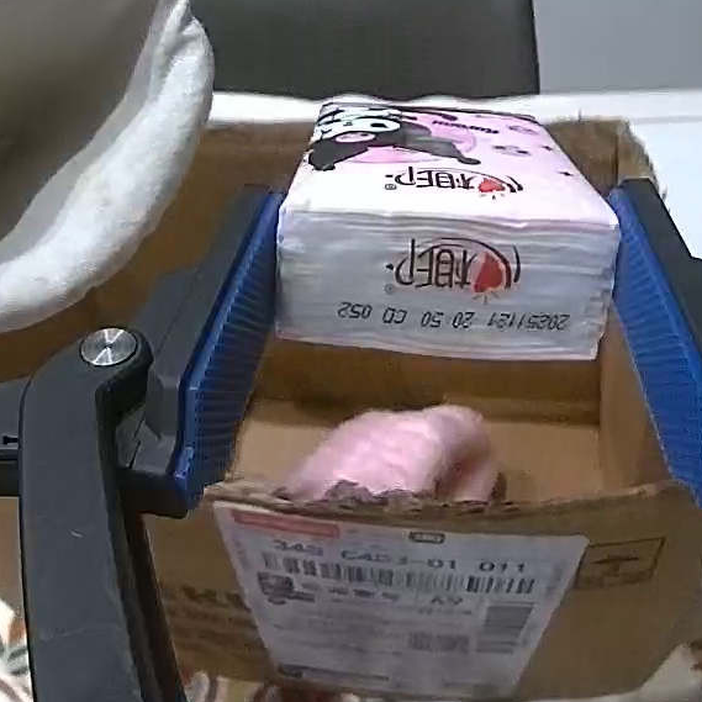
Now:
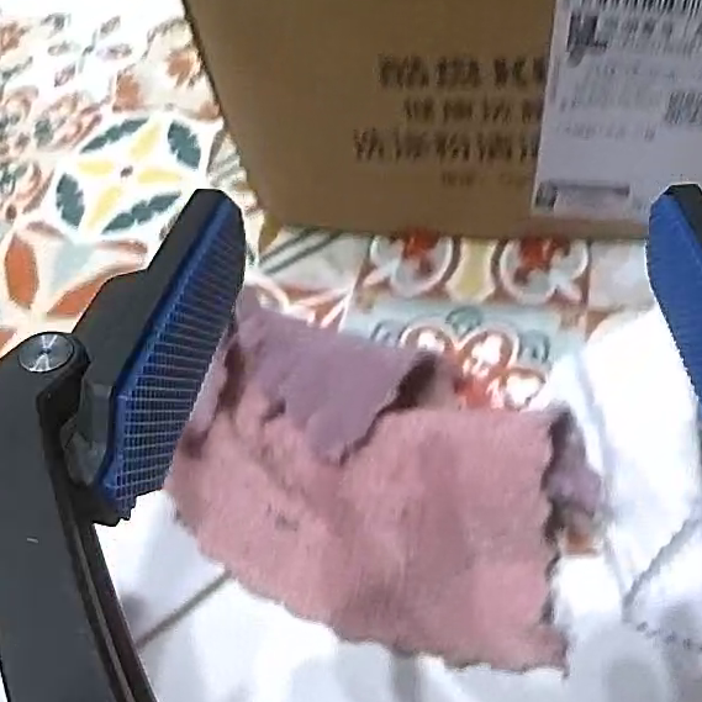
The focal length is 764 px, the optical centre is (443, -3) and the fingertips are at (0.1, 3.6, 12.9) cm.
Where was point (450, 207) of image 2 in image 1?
[191, 659]
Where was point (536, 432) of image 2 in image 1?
out of view
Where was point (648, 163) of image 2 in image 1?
[403, 667]
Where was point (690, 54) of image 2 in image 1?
[428, 613]
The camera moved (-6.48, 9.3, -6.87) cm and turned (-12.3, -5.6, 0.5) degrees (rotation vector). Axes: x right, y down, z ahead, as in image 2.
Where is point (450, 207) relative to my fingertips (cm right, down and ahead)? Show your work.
Match in image 1: (191, 659)
Lens distortion: too large to triangulate
Depth ≈ 28.4 cm
Right of the camera ≈ 0.3 cm
Down from the camera ≈ 8.0 cm
From the fingertips = (right, down, depth) - fingertips = (0.3, 8.0, 28.4) - (0.1, 3.6, 12.9) = (0.2, 4.4, 15.5) cm
Between the fingers? no
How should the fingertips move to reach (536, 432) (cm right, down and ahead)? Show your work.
Match in image 1: out of view, so can't triangulate
Depth ≈ 19.2 cm
Right of the camera ≈ 2.7 cm
Down from the camera ≈ 12.5 cm
From the fingertips = (right, down, depth) - fingertips = (2.7, 12.5, 19.2) - (0.1, 3.6, 12.9) = (2.6, 8.9, 6.3) cm
Between the fingers? no
